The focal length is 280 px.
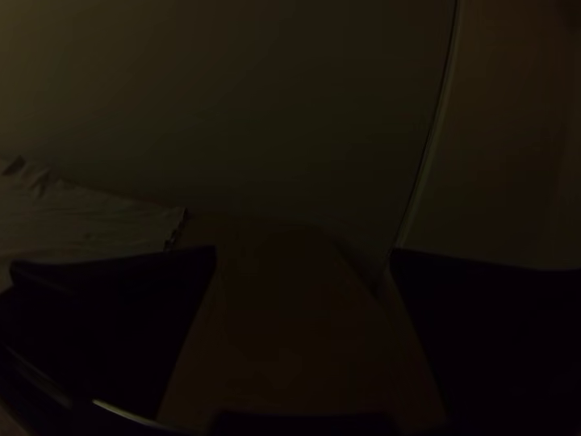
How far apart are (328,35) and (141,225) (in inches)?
20.80

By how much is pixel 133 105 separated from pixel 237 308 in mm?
463

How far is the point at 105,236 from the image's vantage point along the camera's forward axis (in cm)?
33.4

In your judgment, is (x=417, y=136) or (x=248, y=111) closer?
(x=248, y=111)

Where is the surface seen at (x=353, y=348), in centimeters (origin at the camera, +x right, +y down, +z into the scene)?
(6.5, 14.4, 27.4)

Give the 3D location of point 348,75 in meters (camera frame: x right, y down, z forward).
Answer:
(0.127, -0.313, 0.546)

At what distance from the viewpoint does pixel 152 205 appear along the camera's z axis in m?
0.472

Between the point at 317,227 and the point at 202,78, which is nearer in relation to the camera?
the point at 202,78

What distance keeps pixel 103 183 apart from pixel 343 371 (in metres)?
0.591

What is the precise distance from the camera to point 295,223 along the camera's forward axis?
0.654 meters

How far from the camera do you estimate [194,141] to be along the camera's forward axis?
1.758 ft

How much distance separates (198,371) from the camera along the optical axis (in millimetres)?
202

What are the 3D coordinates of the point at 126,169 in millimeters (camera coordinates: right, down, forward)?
(-360, -94, 524)

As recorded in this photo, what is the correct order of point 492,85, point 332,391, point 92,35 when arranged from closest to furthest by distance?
point 332,391 → point 92,35 → point 492,85

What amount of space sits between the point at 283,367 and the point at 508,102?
726 millimetres

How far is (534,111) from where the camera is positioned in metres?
0.433

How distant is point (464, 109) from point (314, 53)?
1.365 ft

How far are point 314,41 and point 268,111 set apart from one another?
18.6 centimetres

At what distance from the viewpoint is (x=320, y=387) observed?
21.6 centimetres

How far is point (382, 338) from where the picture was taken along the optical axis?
0.964 ft

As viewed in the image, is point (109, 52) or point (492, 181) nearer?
point (109, 52)

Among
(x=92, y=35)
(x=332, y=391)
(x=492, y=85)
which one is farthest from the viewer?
(x=492, y=85)

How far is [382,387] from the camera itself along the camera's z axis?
0.222m
